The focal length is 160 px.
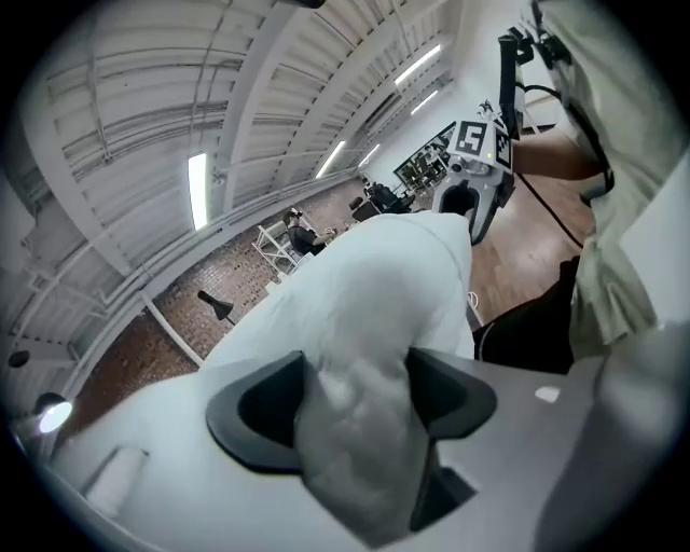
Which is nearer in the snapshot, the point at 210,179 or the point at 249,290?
the point at 210,179

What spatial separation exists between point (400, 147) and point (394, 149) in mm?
232

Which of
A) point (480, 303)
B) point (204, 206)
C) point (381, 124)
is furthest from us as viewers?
point (381, 124)

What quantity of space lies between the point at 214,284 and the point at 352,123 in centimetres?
477.0

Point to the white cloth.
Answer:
(362, 431)

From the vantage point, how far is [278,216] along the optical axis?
372.9cm

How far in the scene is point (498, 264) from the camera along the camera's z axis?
1232 mm

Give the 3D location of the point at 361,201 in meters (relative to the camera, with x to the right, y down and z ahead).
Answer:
(0.247, -1.573, 3.410)

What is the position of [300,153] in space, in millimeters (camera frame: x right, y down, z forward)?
(-1011, -2397, 2782)

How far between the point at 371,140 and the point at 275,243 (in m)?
4.922

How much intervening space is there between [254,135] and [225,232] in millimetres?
1900

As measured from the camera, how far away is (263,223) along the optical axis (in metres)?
3.390

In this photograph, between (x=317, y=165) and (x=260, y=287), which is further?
(x=317, y=165)

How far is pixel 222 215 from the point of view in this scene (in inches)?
92.40

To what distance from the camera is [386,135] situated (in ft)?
14.606

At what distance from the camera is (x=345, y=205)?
5.461 metres

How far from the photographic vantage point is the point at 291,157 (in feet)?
9.539

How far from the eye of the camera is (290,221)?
83.25 inches
